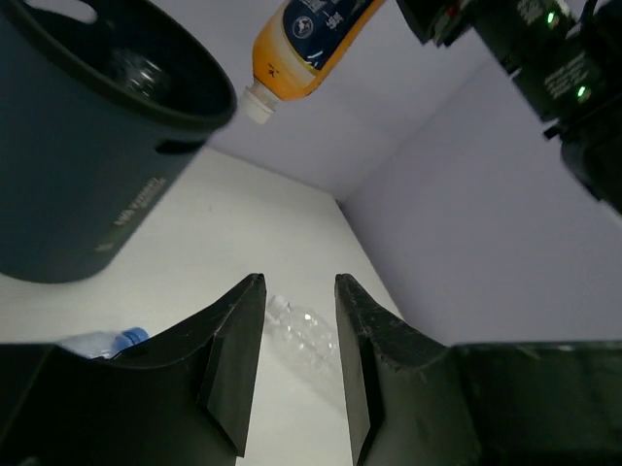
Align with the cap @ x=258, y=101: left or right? Left.
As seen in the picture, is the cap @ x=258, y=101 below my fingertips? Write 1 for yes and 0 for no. 0.
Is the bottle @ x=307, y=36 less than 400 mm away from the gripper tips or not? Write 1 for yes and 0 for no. 1
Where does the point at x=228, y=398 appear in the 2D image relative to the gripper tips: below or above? Below.
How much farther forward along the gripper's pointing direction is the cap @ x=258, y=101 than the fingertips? 222 mm.
